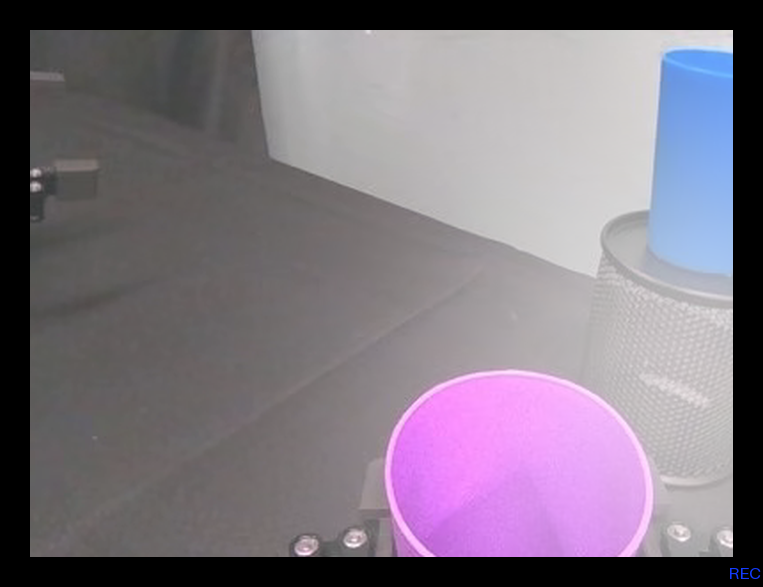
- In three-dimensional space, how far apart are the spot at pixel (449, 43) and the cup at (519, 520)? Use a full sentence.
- The real-world distance between the spot at pixel (449, 43) and the cup at (519, 520) is approximately 737 mm.
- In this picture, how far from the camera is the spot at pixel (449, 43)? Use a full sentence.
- The spot at pixel (449, 43) lies at roughly 816 mm from the camera.
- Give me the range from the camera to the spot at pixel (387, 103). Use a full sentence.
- From the lens, the spot at pixel (387, 103) is about 915 mm away.
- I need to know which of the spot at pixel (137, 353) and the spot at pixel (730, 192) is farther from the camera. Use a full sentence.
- In terms of distance to the camera, between the spot at pixel (137, 353) and the spot at pixel (730, 192) the larger belongs to the spot at pixel (137, 353).
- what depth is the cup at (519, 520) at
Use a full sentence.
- From where the picture was taken, the cup at (519, 520) is about 173 mm away.
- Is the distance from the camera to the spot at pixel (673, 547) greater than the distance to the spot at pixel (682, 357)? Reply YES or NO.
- NO.
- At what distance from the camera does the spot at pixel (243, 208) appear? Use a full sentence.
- The camera is separated from the spot at pixel (243, 208) by 549 mm.
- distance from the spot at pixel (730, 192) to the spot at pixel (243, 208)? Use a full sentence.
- As the crow flies, the spot at pixel (730, 192) to the spot at pixel (243, 208) is 380 mm.
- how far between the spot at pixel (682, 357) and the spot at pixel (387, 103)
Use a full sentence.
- The straight-line distance between the spot at pixel (682, 357) and the spot at pixel (387, 103) is 709 mm.
